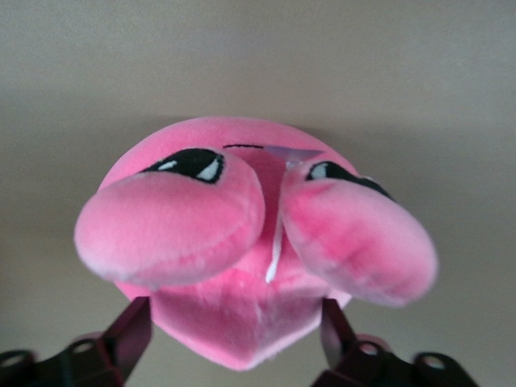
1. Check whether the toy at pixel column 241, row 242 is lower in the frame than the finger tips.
no
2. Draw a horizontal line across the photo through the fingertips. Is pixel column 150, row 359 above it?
no
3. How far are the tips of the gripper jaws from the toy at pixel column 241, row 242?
9.2 cm
